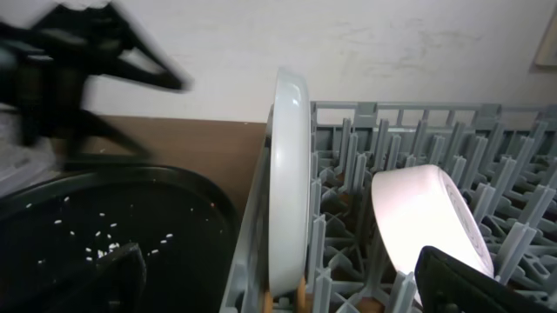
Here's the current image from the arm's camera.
> How far is point [110, 282] from where the picture was taken? I need it in centimetres. Roughly is fine. Format: JSON
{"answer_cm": 8}
> distance from camera to point [209, 291]? I need it in centimetres. Roughly is fine. Format: JSON
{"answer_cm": 27}
> How far does the camera sit from point [503, 252]? I need it in centimetres. Roughly is fine. Format: JSON
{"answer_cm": 27}
> Estimate the distance between the camera and point [70, 225]. I need it in centimetres. Roughly is fine. Format: JSON
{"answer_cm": 36}
